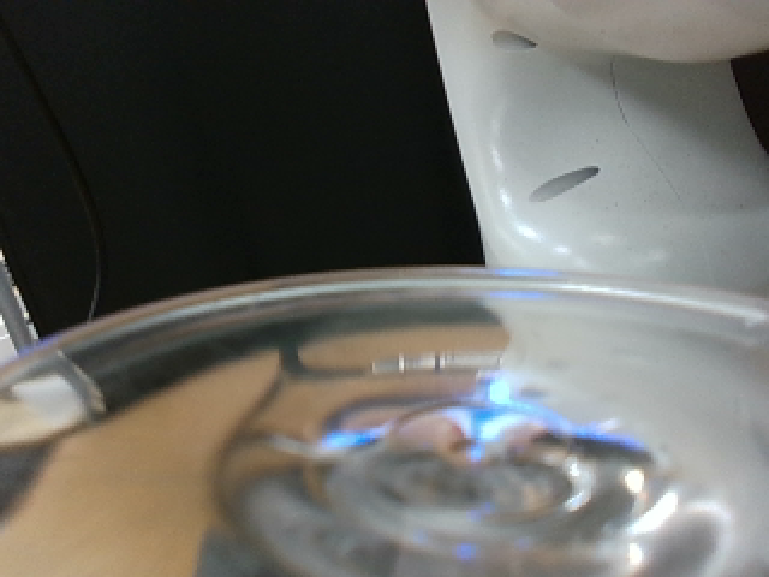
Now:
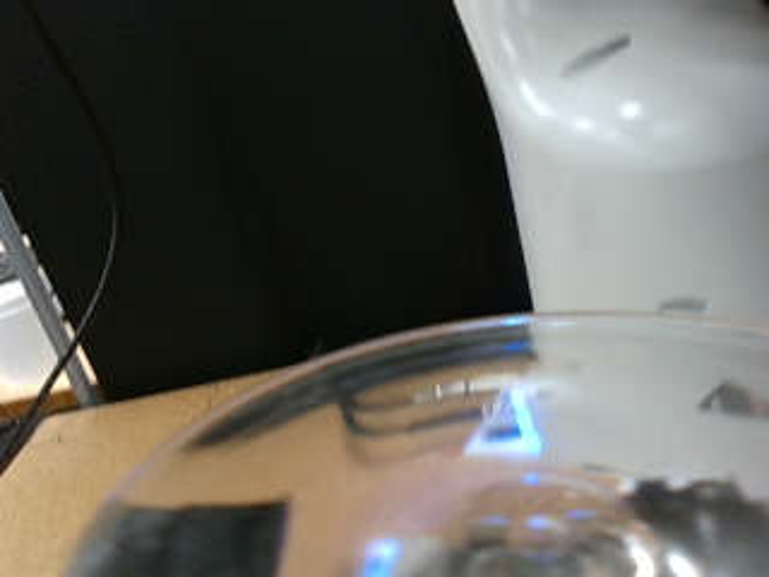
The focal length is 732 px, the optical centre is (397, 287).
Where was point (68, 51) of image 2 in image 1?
[63, 94]
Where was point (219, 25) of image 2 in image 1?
[215, 77]
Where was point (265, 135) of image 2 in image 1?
[256, 186]
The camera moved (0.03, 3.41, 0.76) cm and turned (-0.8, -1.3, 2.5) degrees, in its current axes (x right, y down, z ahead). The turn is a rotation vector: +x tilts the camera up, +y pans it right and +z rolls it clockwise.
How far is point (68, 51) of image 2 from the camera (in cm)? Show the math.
Match in image 1: (63, 94)
Lens distortion: small
Without the rotation = (63, 94) rotated by (0.8, 1.3, -2.5) degrees = (73, 99)
Parallax in y = 99 - 51 = 48 px
Pixels from centre = 99 - 287 = -188 px
Depth = (focal length × move down - pixels from centre × move ahead) / parallax = (732 × 3.41 - (-188) × 0.76) / 48 = (2496.12 - (-142.88)) / 48 = 2639 / 48 = 55.0 cm
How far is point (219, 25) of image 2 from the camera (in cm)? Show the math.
Match in image 1: (215, 77)
Lens distortion: small
Without the rotation = (215, 77) rotated by (0.8, 1.3, -2.5) degrees = (223, 75)
Parallax in y = 75 - 25 = 50 px
Pixels from centre = 75 - 287 = -212 px
Depth = (focal length × move down - pixels from centre × move ahead) / parallax = (732 × 3.41 - (-212) × 0.76) / 50 = (2496.12 - (-161.12)) / 50 = 2657.24 / 50 = 53.1 cm
